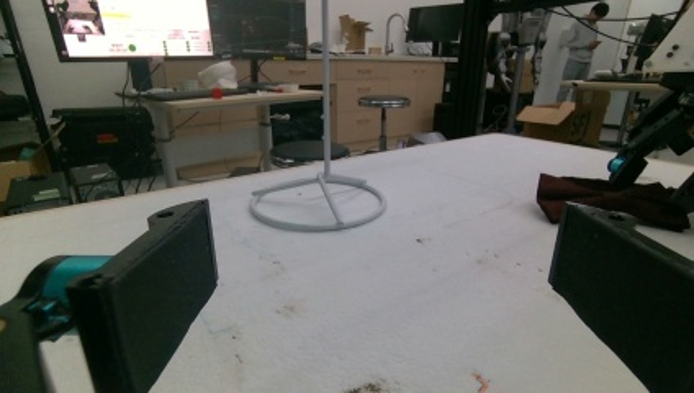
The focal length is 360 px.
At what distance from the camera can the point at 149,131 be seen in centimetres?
241.3

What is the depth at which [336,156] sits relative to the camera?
1.346 m

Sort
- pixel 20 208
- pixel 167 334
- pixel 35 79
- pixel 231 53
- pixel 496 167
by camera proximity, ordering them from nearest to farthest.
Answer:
1. pixel 167 334
2. pixel 496 167
3. pixel 20 208
4. pixel 231 53
5. pixel 35 79

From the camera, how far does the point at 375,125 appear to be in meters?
3.334

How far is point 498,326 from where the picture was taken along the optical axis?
192 mm

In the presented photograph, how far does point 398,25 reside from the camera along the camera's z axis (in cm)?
371.5

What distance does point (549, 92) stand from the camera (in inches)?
150.99

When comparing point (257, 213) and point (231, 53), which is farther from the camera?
point (231, 53)

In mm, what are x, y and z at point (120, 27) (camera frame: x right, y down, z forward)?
(-904, -674, 1410)

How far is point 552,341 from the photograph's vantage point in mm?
181

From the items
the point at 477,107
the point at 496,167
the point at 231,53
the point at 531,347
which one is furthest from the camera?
the point at 231,53

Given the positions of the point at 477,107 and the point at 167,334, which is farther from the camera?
the point at 477,107

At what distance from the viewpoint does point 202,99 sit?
55.78 inches

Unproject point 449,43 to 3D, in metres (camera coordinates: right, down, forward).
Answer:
(1.063, -1.554, 3.619)

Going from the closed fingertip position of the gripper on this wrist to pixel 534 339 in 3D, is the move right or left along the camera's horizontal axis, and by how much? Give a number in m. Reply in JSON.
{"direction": "right", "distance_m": 0.087}

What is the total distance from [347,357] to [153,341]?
12.4 centimetres

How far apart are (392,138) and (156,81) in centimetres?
224.6

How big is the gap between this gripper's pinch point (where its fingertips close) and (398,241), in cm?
17.8

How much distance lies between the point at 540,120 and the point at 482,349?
94.60 inches

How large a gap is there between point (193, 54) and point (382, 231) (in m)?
1.676

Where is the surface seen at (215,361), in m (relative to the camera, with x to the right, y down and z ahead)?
(-0.062, 0.079, 0.168)

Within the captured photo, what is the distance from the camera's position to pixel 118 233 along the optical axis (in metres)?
0.296

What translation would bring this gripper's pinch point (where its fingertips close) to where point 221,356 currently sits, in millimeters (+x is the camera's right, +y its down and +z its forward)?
(-71, 71, 58)

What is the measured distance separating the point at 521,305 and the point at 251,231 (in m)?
0.208

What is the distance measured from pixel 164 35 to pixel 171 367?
1.723 meters

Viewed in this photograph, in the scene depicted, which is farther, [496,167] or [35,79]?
[35,79]

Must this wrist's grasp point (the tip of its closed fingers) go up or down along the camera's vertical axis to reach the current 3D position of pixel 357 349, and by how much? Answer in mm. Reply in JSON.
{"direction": "down", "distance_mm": 70}
